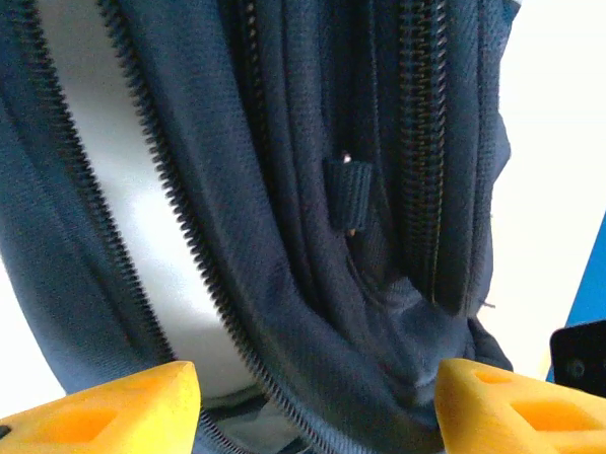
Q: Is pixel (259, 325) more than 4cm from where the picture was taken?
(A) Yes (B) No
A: (A) Yes
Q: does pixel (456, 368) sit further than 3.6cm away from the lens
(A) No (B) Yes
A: (B) Yes
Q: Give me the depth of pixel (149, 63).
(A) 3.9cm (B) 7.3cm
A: (B) 7.3cm
